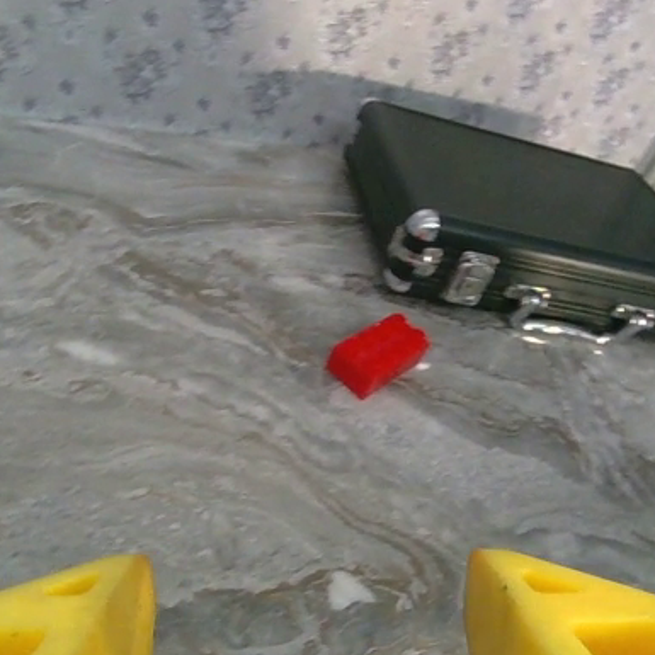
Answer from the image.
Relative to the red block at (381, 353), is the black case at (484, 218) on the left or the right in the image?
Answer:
Right.
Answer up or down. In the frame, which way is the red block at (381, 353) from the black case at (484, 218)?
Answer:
Down.
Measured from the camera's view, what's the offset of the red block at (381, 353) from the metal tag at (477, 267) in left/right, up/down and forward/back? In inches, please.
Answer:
Left 2.8 inches / down 2.2 inches / back 2.1 inches.
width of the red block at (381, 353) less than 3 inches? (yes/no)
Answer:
Yes.
